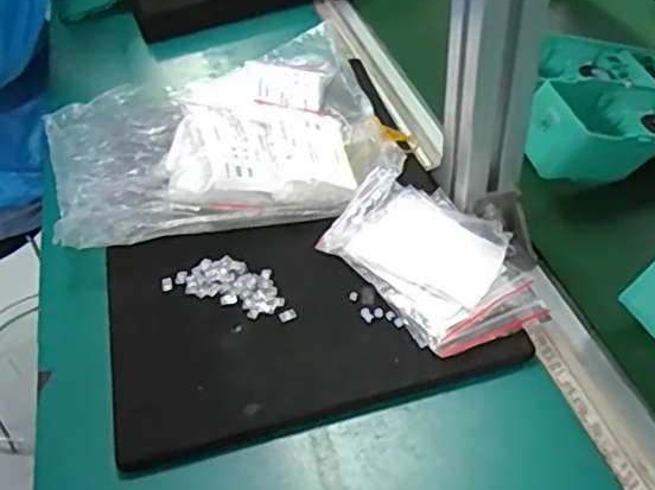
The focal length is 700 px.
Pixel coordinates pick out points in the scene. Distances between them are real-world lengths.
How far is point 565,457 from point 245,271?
0.741 feet

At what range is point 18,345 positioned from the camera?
4.722 ft

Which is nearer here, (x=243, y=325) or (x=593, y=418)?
(x=593, y=418)

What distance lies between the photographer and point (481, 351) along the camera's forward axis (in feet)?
1.374

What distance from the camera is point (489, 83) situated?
42.2cm

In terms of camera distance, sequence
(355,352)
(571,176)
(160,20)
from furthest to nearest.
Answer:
(160,20) → (571,176) → (355,352)

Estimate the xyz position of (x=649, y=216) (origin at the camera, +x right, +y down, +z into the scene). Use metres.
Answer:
(0.243, -0.022, 0.541)

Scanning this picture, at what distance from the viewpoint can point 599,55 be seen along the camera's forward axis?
2.085 feet

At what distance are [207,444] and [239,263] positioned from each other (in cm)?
13.0

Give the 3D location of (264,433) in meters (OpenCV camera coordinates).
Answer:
(-0.036, 0.107, 0.400)

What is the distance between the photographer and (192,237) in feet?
1.609

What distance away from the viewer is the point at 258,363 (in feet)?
1.417

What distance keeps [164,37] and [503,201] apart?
0.462 m

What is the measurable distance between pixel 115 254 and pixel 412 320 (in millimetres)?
212

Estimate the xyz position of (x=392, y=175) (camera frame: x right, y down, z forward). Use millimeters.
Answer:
(46, -50, 498)

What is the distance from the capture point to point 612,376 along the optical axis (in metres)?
0.420

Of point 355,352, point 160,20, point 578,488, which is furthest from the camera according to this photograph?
point 160,20

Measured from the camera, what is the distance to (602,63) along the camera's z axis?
2.086 ft

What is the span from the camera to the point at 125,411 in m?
0.419

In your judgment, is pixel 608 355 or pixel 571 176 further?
pixel 571 176

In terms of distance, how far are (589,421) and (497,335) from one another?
0.217 feet

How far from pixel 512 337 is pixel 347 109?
0.839ft

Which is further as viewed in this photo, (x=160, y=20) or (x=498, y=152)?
(x=160, y=20)
